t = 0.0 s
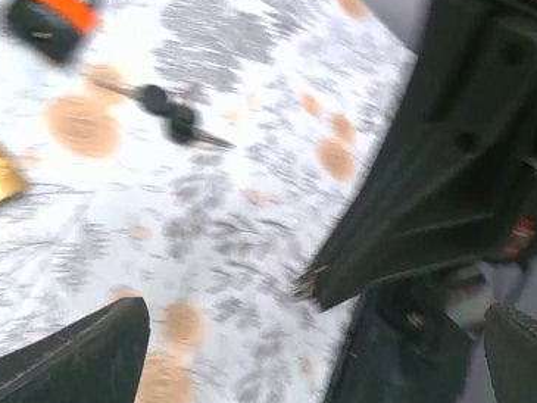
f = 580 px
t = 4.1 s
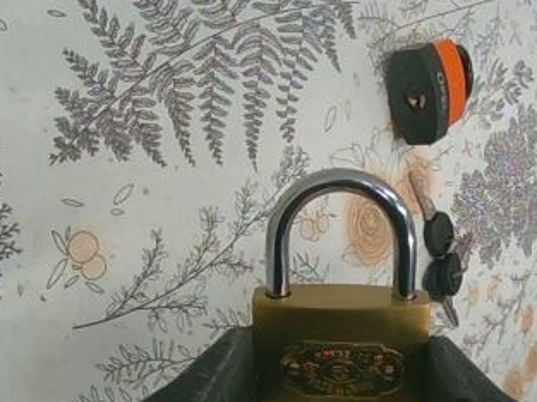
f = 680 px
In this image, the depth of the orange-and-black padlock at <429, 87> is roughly 31.2 centimeters.
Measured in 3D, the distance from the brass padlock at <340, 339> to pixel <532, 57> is 37.6 centimeters.
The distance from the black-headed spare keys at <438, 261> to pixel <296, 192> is 24.9 centimeters.
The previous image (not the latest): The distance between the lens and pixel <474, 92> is 19.6 centimeters.
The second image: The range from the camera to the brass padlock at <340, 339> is 13.4 centimeters.
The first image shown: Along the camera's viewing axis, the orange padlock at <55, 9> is 37.6 centimeters out.
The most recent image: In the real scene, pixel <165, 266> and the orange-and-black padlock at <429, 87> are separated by 15.3 centimeters, point to point.
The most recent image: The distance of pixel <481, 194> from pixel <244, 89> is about 20.2 centimeters.
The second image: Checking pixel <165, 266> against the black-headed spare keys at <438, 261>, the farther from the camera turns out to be the black-headed spare keys at <438, 261>.
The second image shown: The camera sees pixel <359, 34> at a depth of 31.0 centimeters.
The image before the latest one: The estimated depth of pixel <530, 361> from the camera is 11.2 centimeters.
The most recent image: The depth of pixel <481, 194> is 40.3 centimeters.
